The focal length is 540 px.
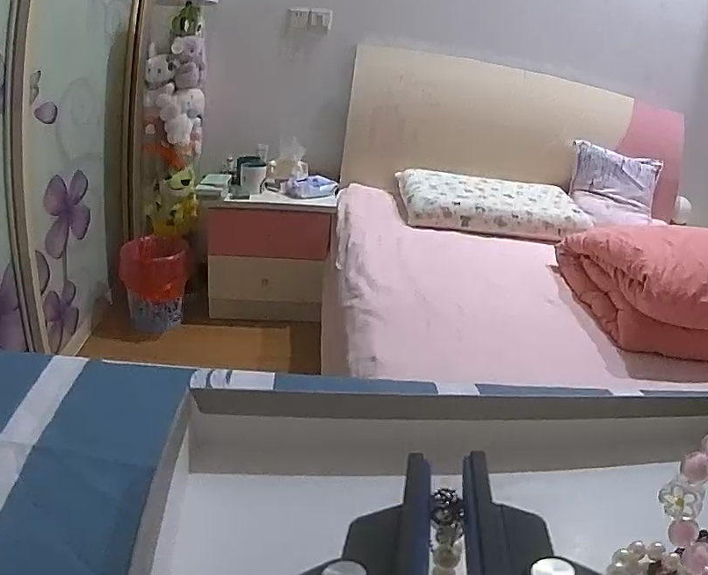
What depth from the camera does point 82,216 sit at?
170.6 cm

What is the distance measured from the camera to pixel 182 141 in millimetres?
1877

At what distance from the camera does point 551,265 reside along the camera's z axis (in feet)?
5.13

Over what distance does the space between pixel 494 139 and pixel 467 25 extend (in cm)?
48.5

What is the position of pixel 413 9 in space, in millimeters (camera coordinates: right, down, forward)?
(192, -1103, 1926)

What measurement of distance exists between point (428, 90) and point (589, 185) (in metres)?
0.76

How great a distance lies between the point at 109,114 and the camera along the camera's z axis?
1812mm

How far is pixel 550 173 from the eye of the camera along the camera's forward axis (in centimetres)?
210.0

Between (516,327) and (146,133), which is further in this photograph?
(146,133)

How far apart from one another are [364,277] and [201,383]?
1.02 meters

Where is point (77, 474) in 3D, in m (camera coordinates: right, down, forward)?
(-0.144, 0.089, 0.236)

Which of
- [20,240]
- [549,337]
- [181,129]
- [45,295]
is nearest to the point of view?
[549,337]

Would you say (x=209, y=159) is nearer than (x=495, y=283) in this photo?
No

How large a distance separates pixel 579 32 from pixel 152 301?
1.98m

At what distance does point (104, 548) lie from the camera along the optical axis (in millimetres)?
198

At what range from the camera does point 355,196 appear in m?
2.00

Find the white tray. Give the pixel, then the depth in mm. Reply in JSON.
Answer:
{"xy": [290, 512], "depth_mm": 230}

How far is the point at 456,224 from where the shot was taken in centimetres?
173.3
